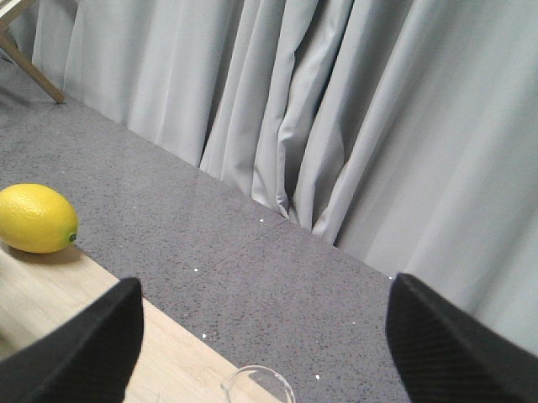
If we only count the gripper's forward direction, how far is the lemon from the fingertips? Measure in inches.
10 inches.

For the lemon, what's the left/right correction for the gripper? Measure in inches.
Left 9 inches.

